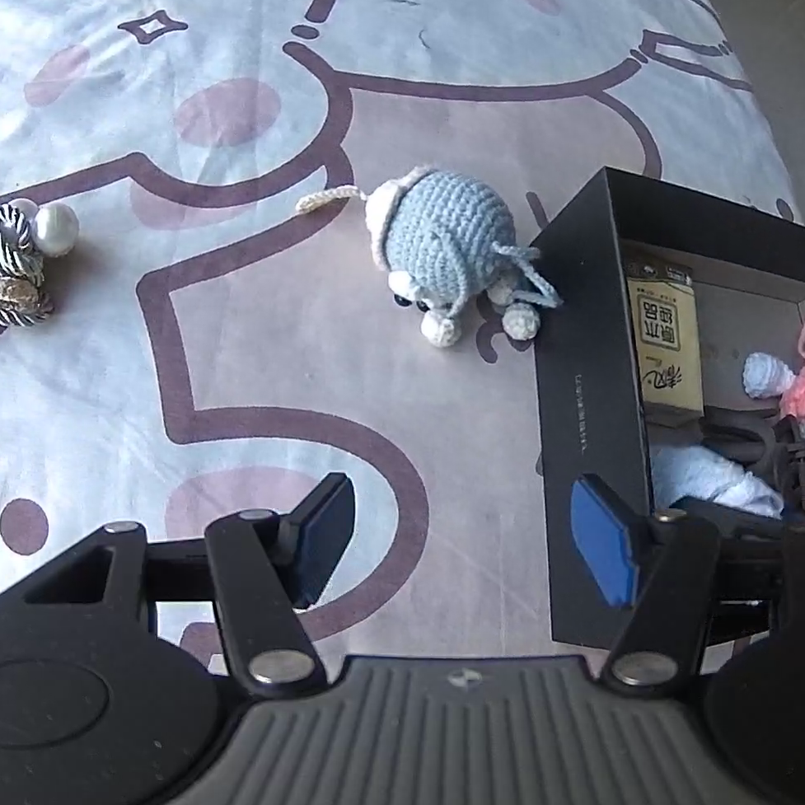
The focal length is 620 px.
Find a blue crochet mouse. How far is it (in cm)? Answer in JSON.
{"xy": [444, 246], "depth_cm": 21.0}
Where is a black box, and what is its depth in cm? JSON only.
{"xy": [580, 401], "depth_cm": 22.1}
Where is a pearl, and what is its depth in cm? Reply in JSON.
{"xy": [57, 230], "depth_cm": 17.9}
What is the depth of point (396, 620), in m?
0.204
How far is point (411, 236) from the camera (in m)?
0.217
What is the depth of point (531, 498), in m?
0.238
